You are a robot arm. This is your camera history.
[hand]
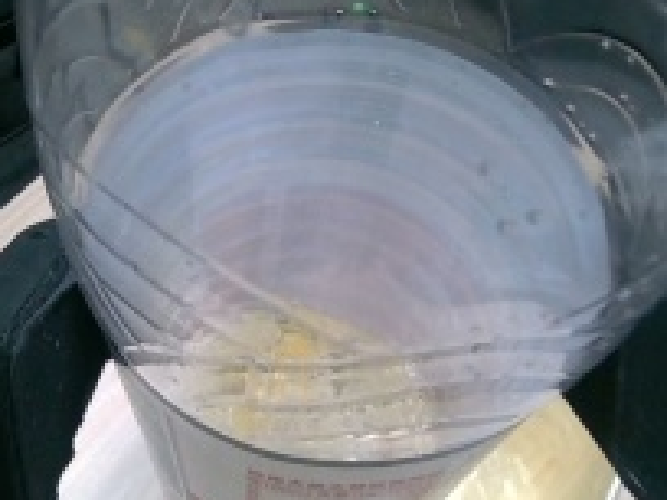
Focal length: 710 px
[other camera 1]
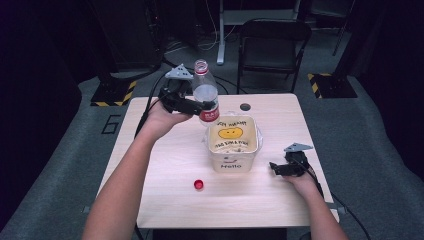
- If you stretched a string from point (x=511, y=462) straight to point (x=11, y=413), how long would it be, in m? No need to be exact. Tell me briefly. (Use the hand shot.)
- They're about 0.37 meters apart.
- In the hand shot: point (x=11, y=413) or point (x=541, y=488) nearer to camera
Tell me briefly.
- Pretty sure it's point (x=11, y=413).
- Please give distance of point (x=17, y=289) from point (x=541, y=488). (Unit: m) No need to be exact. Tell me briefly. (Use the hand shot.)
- Around 0.37 meters, point to point.
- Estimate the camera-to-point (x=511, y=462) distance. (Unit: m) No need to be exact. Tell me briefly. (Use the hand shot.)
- About 0.40 meters.
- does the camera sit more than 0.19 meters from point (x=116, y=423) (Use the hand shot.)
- Yes.
